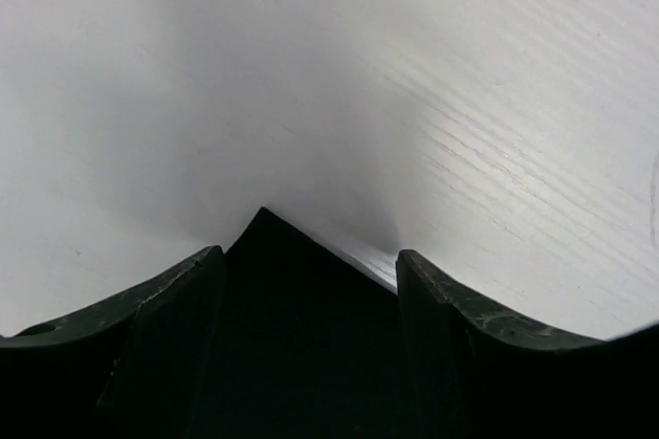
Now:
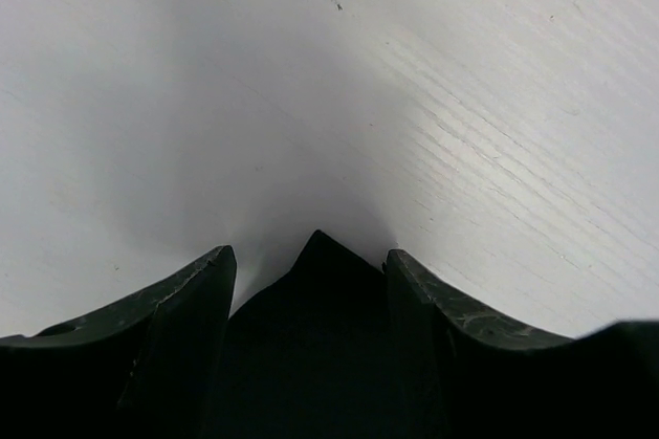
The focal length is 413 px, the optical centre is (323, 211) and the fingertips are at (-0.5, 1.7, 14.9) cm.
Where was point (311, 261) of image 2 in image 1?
[255, 238]
